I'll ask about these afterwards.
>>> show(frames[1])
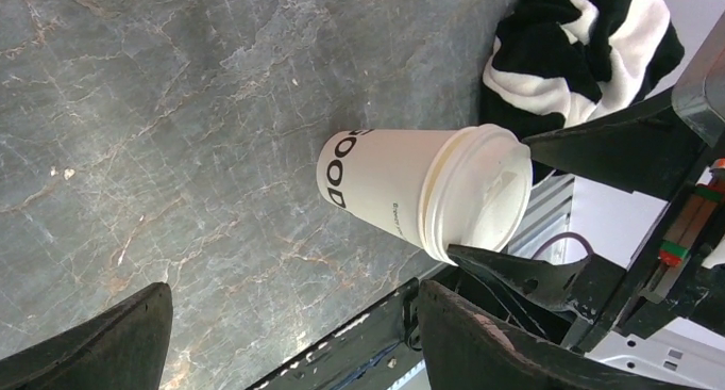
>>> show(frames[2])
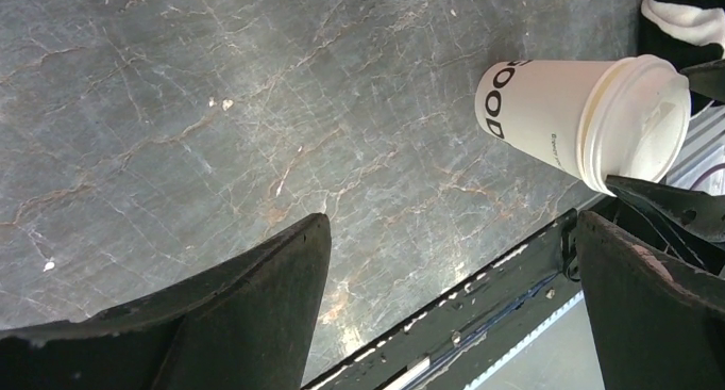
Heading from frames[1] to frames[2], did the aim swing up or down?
down
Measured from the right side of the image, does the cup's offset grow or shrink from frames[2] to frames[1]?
grow
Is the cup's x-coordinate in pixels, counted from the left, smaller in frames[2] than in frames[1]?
no
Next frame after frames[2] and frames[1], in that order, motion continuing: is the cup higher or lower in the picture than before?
lower
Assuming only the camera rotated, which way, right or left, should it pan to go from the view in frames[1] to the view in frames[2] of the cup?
left
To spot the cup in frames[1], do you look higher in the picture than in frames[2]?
no
